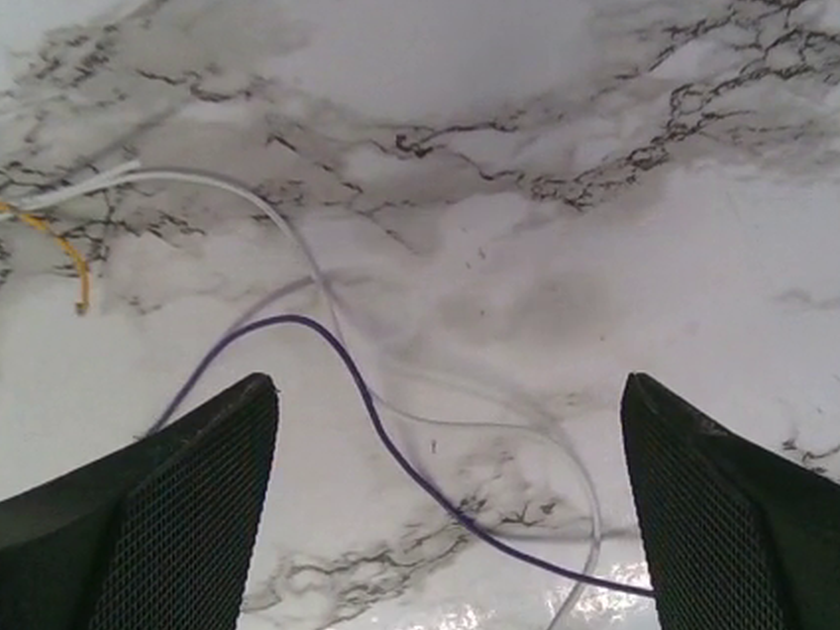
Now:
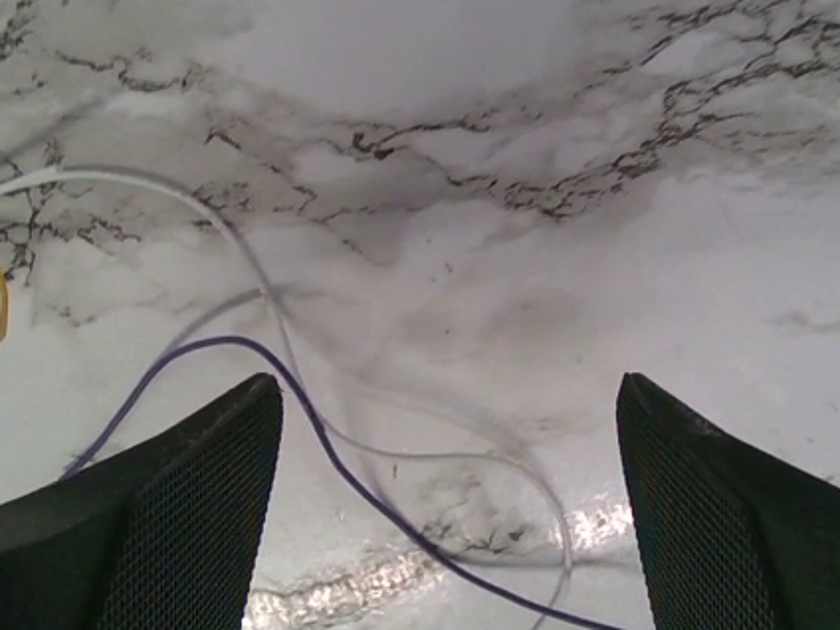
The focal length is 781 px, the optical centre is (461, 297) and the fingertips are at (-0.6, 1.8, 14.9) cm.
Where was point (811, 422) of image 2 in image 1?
[818, 393]
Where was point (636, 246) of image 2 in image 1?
[651, 232]
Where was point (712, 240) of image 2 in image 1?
[718, 225]
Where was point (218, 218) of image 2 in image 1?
[275, 212]
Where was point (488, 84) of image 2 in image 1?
[514, 90]
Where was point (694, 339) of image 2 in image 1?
[706, 317]
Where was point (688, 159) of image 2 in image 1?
[694, 152]
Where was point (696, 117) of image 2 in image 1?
[699, 116]
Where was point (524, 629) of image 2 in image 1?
[556, 602]
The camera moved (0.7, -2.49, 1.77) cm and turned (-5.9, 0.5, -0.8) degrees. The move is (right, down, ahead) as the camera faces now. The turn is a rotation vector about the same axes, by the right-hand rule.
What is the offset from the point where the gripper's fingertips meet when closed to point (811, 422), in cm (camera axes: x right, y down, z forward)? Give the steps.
Same point in image 1: (818, 393)
Lens distortion: small
With the camera's turn undone = (818, 393) rotated by (5.9, -0.5, 0.8) degrees = (806, 317)
Parallax in y = 317 - 422 = -105 px
Pixels from centre = 317 - 297 = 20 px
Depth = (focal length * move down - pixels from centre * move ahead) / parallax = (781 * (-2.49) - 20 * 1.77) / (-105) = (-1944.69 - 35.4) / (-105) = -1980.09 / (-105) = 18.9 cm
Right of the camera = (x - centre x) * depth / focal length = (811 - 461) * 18.9 / 781 = 8.5 cm
Down from the camera = (y - centre y) * depth / focal length = (422 - 297) * 18.9 / 781 = 3.0 cm
Offset = (right, down, depth) - fingertips = (8.5, 3.0, 18.9) - (-0.6, 1.8, 14.9) = (9.1, 1.2, 4.0) cm
Would closing now pinch that exact spot? no
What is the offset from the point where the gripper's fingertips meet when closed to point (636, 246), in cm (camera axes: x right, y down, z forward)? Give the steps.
Same point in image 1: (651, 232)
Lens distortion: small
With the camera's turn undone = (651, 232) rotated by (5.9, -0.5, 0.8) degrees = (648, 153)
Parallax in y = 153 - 246 = -93 px
Pixels from centre = 153 - 297 = -144 px
Depth = (focal length * move down - pixels from centre * move ahead) / parallax = (781 * (-2.49) - (-144) * 1.77) / (-93) = (-1944.69 - (-254.88)) / (-93) = -1689.81 / (-93) = 18.2 cm
Right of the camera = (x - centre x) * depth / focal length = (636 - 461) * 18.2 / 781 = 4.1 cm
Down from the camera = (y - centre y) * depth / focal length = (246 - 297) * 18.2 / 781 = -1.2 cm
Offset = (right, down, depth) - fingertips = (4.1, -1.2, 18.2) - (-0.6, 1.8, 14.9) = (4.7, -3.0, 3.3) cm
Would closing now pinch that exact spot? no
